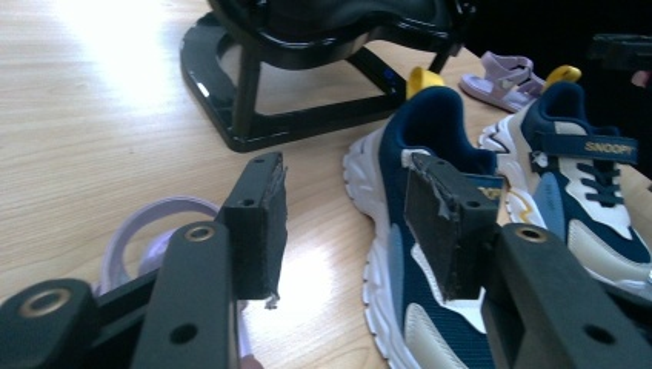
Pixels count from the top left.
- How long would a straight line from the point at (94,245) to the point at (532,97) be? In cm, please.
- Just about 56.4 centimetres.
- Which one's further back, the point at (137,49) or the point at (354,229)?
- The point at (137,49), it's more distant.
- Can you tell how far the point at (649,159) is from the camera? In cm, please.
- I'd estimate 67.0 centimetres.
- Determine whether the point at (365,60) is positioned at a distance of less than 100 centimetres from the camera.
- yes
- How far is the point at (94,245) from where the picture was taken? In cm, please.
- It's roughly 20.2 centimetres from the lens.
